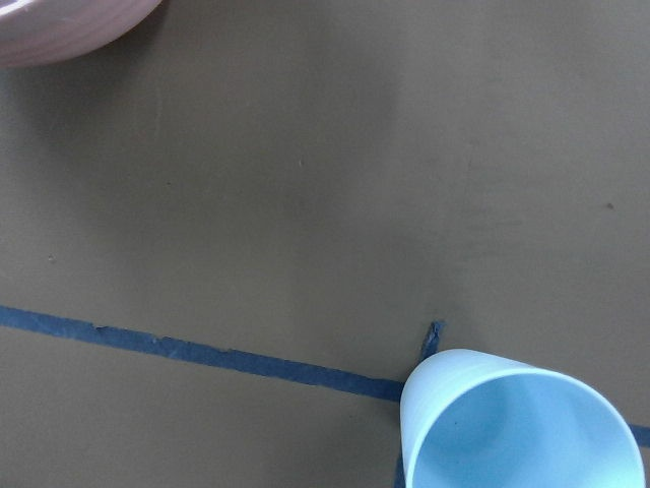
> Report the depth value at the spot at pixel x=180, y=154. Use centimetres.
The spot at pixel x=180, y=154 lies at roughly 23.6 centimetres from the camera.
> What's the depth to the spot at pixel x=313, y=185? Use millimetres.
The distance from the camera to the spot at pixel x=313, y=185 is 235 millimetres.
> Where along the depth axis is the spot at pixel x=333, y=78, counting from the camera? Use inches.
The spot at pixel x=333, y=78 lies at roughly 9.3 inches from the camera.
